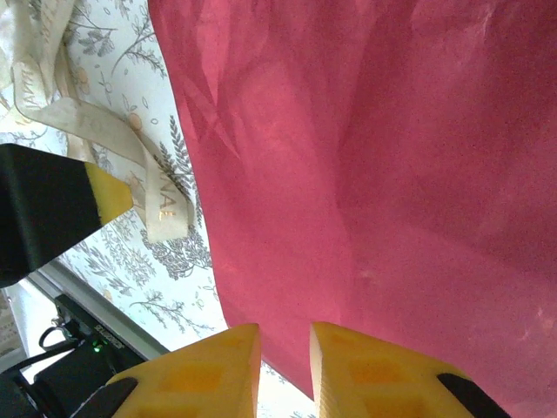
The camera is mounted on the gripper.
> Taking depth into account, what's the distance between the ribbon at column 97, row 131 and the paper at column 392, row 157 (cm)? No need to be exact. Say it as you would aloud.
Twenty centimetres
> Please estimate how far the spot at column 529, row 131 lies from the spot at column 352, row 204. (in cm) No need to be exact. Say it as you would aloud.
Seven centimetres
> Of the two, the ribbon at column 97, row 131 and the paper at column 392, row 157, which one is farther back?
The ribbon
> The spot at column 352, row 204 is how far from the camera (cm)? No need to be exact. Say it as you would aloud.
Fifteen centimetres
